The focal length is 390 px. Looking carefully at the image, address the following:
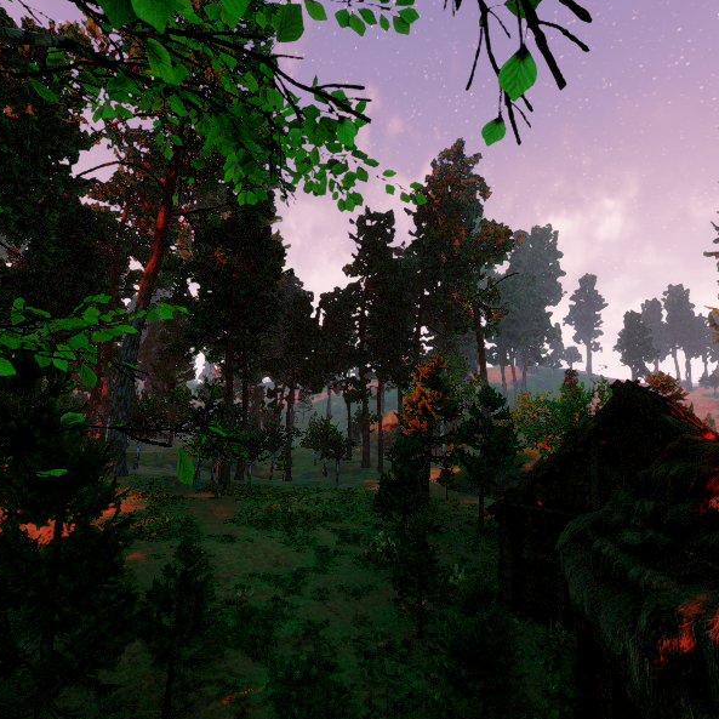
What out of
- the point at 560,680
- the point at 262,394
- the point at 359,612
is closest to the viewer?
the point at 560,680

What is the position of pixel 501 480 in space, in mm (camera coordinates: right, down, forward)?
(14010, 12086, 38576)

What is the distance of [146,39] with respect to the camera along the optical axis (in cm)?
231

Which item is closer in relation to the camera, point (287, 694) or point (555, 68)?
point (555, 68)

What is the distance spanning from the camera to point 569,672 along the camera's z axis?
1066 cm

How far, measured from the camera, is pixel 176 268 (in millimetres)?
37729

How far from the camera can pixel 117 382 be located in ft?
99.8

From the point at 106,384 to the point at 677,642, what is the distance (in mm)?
52534

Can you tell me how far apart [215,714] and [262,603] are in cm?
559

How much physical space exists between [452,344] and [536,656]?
58.4m

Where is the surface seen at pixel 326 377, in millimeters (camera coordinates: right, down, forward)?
(-5052, 2832, 58558)

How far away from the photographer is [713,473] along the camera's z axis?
6470 mm

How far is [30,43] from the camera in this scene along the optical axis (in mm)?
4248

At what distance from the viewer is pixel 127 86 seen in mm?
5834

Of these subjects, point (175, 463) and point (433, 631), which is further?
point (175, 463)

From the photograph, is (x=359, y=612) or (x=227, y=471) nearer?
(x=359, y=612)

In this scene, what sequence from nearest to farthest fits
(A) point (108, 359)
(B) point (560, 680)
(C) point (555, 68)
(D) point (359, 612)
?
(C) point (555, 68) < (B) point (560, 680) < (D) point (359, 612) < (A) point (108, 359)

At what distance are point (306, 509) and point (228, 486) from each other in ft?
25.8

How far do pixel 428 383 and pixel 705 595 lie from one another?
25.3 meters

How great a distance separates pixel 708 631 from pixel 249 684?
9.99 meters

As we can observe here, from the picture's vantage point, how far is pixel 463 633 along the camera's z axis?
7.37 meters

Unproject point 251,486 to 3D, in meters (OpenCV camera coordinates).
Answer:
(-9.94, 11.71, 35.04)

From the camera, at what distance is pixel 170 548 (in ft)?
61.5
